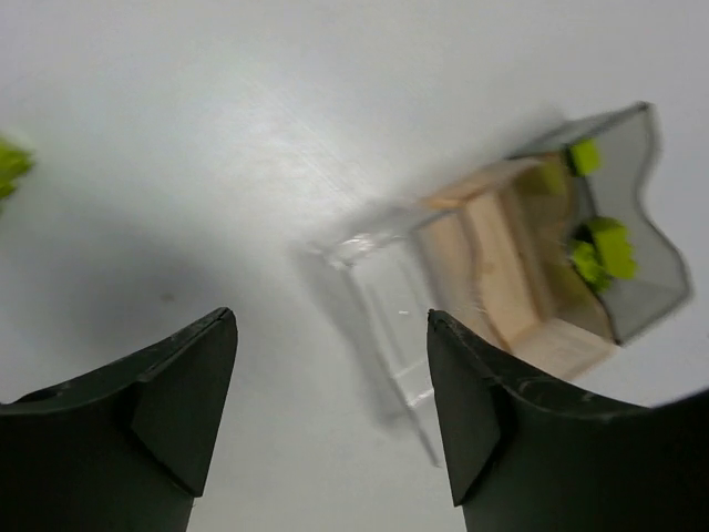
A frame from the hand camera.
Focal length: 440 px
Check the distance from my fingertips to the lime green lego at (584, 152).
0.269m

